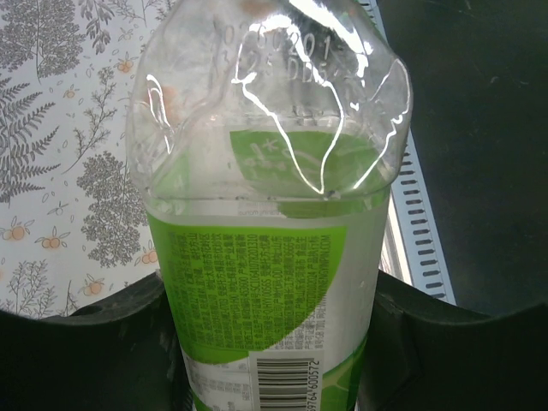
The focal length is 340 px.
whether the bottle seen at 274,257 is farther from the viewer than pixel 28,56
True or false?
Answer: False.
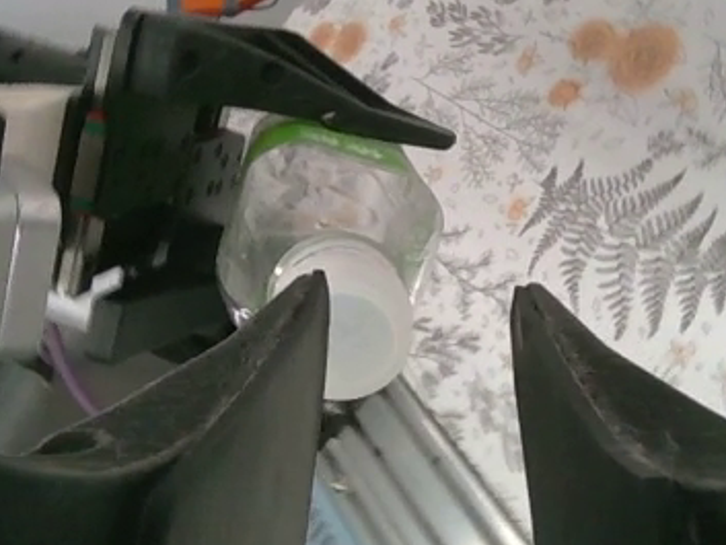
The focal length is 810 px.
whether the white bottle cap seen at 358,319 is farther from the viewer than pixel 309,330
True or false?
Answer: True.
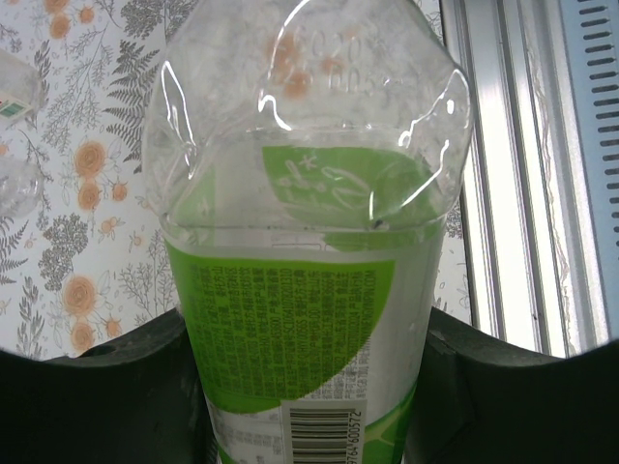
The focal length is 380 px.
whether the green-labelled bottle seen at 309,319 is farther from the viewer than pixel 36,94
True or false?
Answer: False.
